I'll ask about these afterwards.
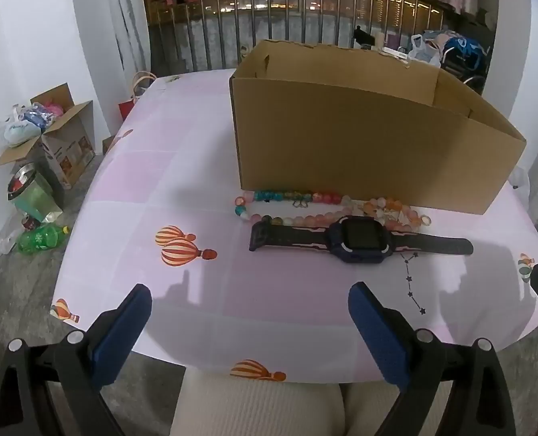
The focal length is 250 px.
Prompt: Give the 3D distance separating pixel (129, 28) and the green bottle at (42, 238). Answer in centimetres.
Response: Around 112.2 centimetres.

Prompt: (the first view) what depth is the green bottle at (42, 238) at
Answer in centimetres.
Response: Somewhere near 70.3 centimetres.

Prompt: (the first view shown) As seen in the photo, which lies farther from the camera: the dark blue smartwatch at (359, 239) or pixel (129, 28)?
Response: It would be pixel (129, 28).

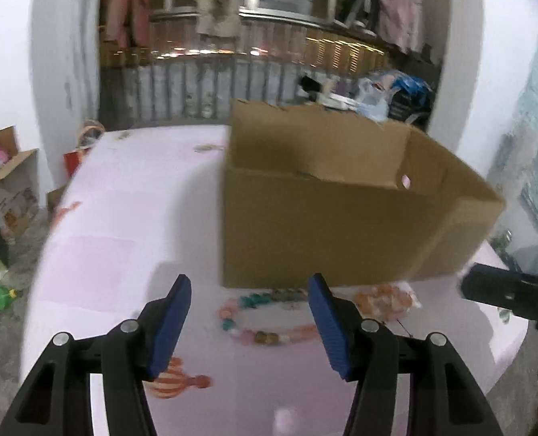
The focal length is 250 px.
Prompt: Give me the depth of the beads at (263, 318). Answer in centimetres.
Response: Its depth is about 19.1 centimetres.

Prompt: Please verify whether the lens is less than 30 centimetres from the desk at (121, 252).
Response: Yes

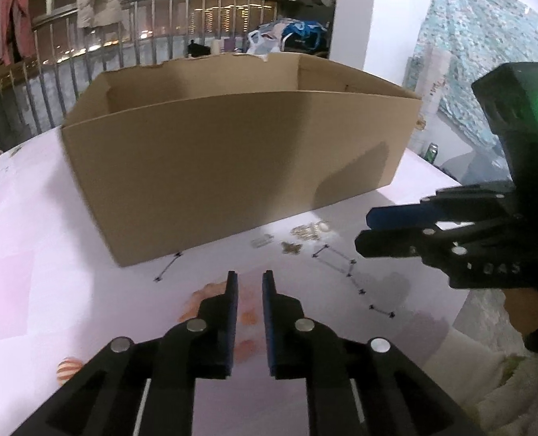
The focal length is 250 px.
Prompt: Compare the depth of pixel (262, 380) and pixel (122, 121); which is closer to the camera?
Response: Looks like pixel (122, 121).

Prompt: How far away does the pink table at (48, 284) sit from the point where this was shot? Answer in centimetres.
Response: 13.9 centimetres from the camera.

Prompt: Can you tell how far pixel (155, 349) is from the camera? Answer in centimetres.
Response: It's about 6.3 centimetres away.

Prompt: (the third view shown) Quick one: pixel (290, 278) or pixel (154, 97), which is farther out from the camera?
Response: Farther: pixel (154, 97)

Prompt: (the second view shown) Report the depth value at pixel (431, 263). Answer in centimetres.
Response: That's 22.0 centimetres.

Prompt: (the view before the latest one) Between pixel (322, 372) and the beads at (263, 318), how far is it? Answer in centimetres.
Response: They're about 6.6 centimetres apart.

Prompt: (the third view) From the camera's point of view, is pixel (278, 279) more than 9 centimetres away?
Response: Yes

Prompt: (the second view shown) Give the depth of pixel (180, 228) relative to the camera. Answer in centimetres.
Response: Roughly 26.6 centimetres from the viewpoint.

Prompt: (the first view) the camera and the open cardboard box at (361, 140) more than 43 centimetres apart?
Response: No

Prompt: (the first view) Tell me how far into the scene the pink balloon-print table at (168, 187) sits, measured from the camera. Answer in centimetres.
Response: It's 25.6 centimetres away.

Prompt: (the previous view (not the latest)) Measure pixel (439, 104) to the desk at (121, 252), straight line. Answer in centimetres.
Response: Close to 167.2 centimetres.

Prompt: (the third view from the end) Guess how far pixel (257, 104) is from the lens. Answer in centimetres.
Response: Depth: 17.7 centimetres.

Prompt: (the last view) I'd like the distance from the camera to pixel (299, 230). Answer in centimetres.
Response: Close to 20.7 centimetres.

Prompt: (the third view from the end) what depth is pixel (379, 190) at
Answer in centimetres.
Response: Looks like 22.5 centimetres.

